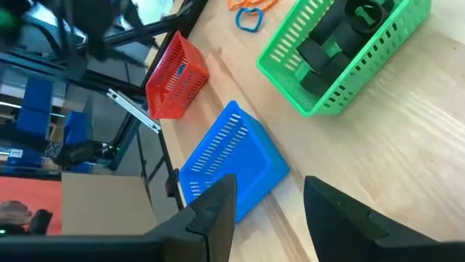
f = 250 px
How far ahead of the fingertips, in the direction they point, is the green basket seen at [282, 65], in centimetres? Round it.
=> 22 centimetres
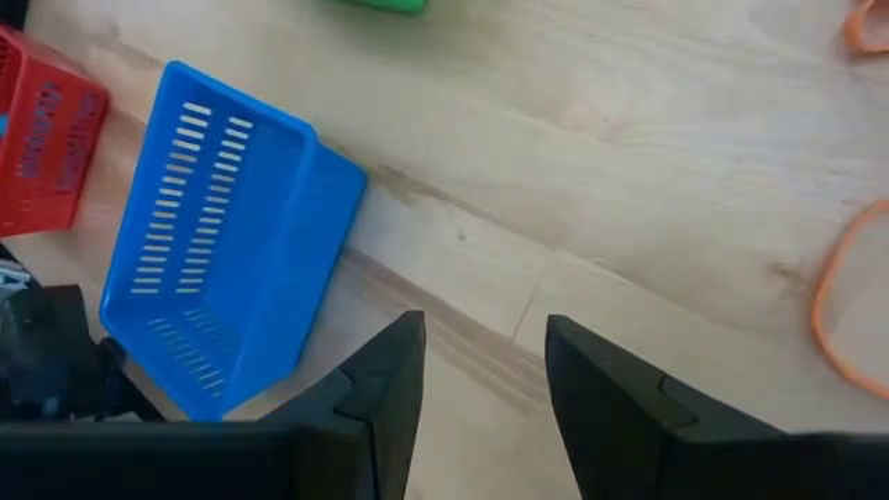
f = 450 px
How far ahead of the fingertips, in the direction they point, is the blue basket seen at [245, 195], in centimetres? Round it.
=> 17 centimetres
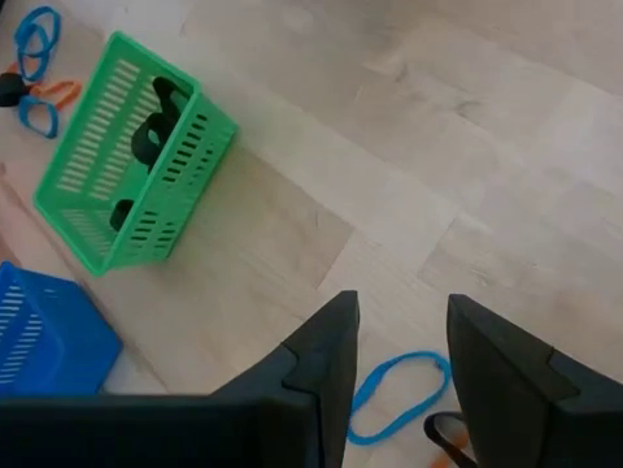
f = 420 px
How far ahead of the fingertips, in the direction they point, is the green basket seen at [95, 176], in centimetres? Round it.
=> 25 centimetres
